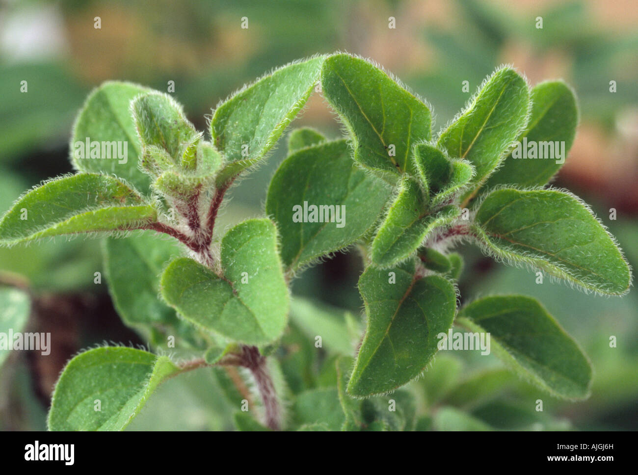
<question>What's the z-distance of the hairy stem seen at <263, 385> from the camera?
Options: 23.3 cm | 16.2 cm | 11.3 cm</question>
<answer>11.3 cm</answer>
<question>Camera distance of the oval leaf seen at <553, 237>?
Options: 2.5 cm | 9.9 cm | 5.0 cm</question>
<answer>9.9 cm</answer>
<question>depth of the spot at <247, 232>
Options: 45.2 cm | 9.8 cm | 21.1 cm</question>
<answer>9.8 cm</answer>
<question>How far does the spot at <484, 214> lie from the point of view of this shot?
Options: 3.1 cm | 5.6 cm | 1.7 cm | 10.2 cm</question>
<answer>10.2 cm</answer>
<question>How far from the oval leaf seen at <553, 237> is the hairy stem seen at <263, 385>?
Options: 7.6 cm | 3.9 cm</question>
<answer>3.9 cm</answer>
